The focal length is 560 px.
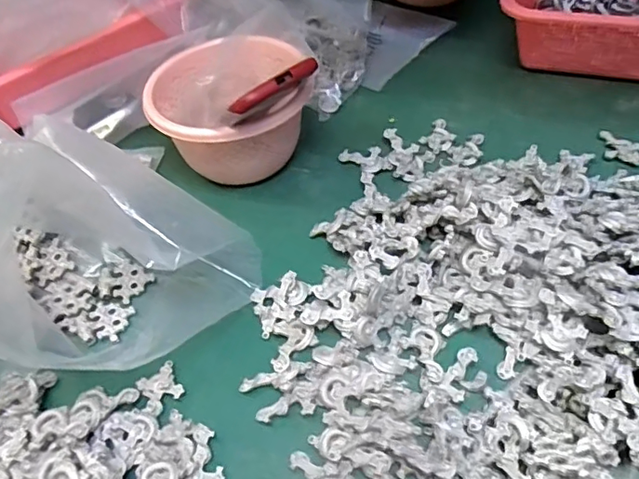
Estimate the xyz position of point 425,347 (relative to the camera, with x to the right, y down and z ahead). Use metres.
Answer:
(0.074, 0.076, 0.394)

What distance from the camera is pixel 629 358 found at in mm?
363

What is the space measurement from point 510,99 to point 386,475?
1.344 feet

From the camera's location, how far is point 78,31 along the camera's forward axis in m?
0.575

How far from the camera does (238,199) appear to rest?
1.752 feet

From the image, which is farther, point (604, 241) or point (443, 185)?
point (443, 185)

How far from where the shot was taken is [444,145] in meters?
0.536

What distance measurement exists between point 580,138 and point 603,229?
0.166 meters

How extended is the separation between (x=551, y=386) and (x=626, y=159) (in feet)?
0.872

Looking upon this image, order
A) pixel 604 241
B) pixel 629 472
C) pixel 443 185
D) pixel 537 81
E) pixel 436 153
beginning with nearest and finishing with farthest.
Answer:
pixel 629 472, pixel 604 241, pixel 443 185, pixel 436 153, pixel 537 81

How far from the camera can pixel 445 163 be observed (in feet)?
1.721

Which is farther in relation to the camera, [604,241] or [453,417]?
[604,241]

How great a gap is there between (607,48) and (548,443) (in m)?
0.440

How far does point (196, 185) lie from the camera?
54.6 cm

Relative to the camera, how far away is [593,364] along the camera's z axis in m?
0.355

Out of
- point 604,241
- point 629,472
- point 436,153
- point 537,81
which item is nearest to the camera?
point 629,472

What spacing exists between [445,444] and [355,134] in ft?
1.070

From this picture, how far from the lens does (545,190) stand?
43.1cm

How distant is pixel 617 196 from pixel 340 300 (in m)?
0.220

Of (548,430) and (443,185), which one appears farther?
(443,185)

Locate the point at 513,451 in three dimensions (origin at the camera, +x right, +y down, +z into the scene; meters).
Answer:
(0.117, 0.128, 0.340)

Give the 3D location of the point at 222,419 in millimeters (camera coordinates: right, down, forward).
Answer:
(-66, 123, 379)

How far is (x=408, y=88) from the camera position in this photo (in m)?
0.613
